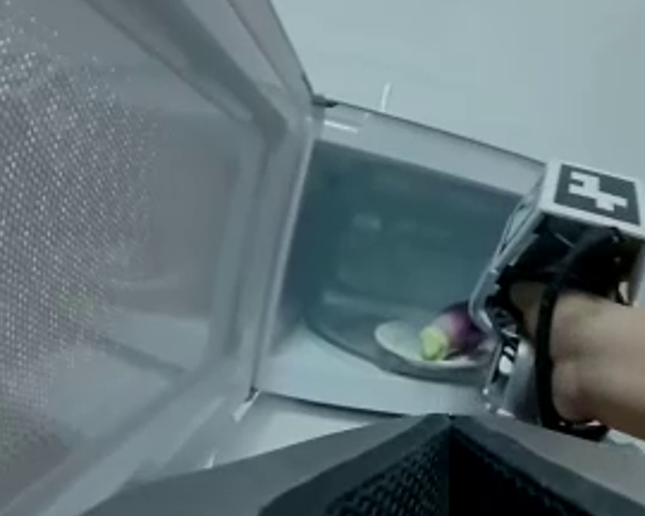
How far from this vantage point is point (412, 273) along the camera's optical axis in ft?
1.103

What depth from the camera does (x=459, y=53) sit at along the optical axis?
1.904 feet

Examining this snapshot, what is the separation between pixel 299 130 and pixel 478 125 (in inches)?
17.35

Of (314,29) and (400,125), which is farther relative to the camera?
(314,29)

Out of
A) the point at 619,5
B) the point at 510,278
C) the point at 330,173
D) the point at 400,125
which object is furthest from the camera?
the point at 619,5

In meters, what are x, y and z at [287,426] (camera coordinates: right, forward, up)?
(-0.030, 0.269, -0.126)

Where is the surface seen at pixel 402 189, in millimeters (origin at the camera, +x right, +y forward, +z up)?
(65, 296, 58)

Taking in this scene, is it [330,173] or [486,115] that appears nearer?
[330,173]

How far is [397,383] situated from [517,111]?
556 mm

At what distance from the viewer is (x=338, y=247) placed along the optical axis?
335 mm

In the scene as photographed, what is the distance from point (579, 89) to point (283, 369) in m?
0.735

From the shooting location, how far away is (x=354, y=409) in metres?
0.296

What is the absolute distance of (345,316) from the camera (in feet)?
1.152

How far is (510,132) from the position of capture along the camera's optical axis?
1.865 ft

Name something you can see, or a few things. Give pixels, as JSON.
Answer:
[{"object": "white plate", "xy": [407, 347]}]

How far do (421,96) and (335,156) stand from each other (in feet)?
1.306

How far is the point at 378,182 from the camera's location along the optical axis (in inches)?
11.70

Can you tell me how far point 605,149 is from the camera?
21.80 inches
